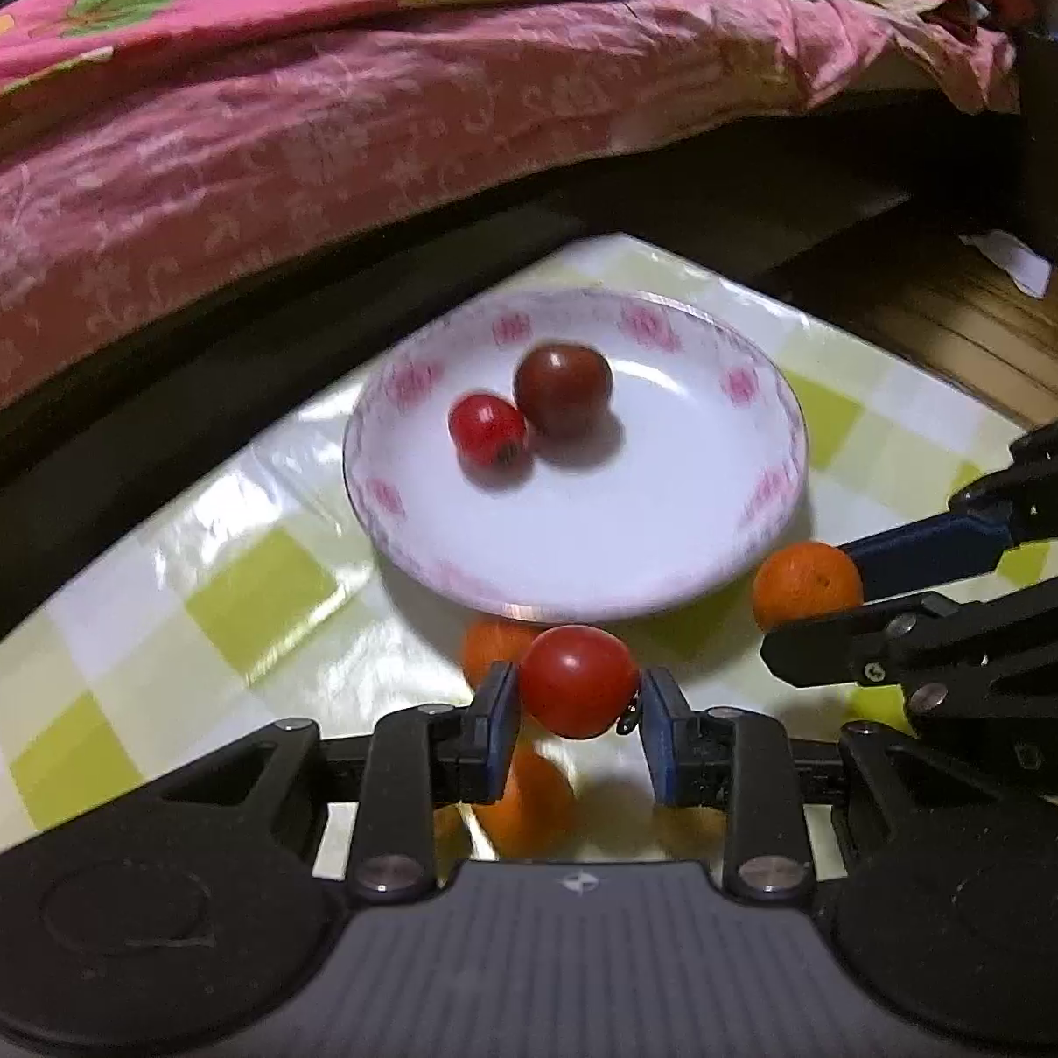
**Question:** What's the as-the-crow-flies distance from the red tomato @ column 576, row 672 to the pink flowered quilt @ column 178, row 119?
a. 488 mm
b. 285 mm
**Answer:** b.

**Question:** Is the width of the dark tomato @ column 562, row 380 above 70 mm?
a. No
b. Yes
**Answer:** a.

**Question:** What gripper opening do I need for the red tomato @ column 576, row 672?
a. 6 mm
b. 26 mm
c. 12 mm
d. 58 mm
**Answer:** b.

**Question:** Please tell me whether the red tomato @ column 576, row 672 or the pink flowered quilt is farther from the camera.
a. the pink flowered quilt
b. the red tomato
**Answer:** a.

